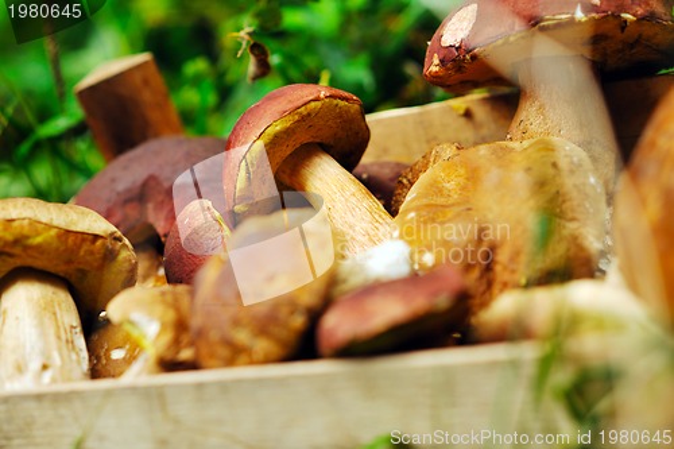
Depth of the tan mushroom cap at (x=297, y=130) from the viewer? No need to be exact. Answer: 435 mm.
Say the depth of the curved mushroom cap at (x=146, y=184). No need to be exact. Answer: 528 mm.
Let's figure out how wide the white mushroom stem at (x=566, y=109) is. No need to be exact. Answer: 45 mm.
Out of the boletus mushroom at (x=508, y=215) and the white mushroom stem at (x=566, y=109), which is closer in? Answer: The boletus mushroom.
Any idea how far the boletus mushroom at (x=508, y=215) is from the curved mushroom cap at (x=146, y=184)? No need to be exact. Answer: 229 mm.
